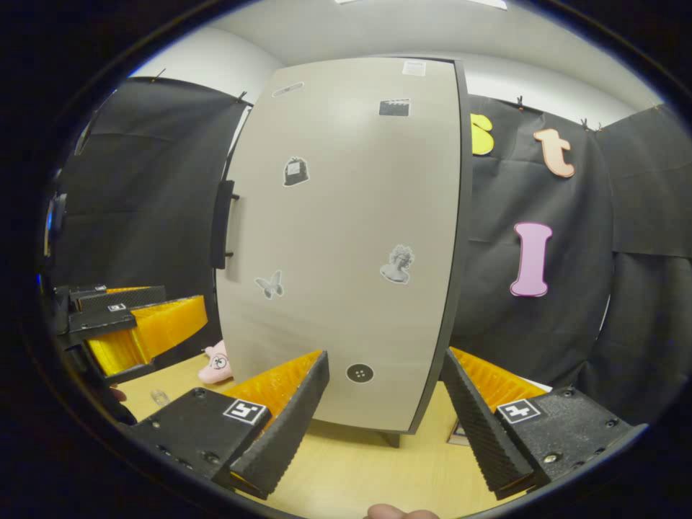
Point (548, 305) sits 639 mm from the camera.
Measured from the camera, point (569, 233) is 591 mm away.
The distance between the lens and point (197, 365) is 553 mm.
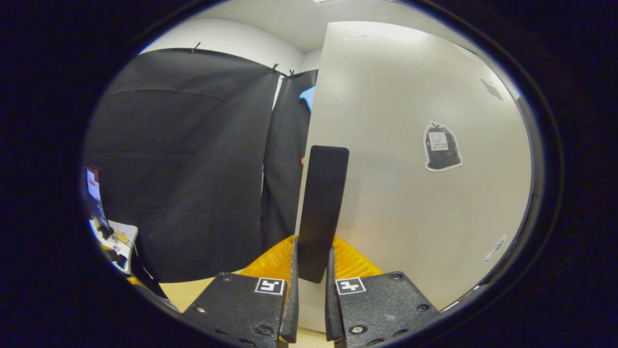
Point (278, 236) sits 529 mm from the camera.
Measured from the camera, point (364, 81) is 160 mm away.
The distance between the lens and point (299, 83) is 491 mm.
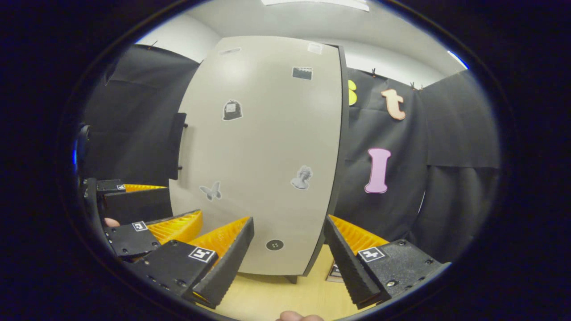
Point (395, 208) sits 727 mm from the camera.
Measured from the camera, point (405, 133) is 708 mm away.
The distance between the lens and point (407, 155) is 710 mm.
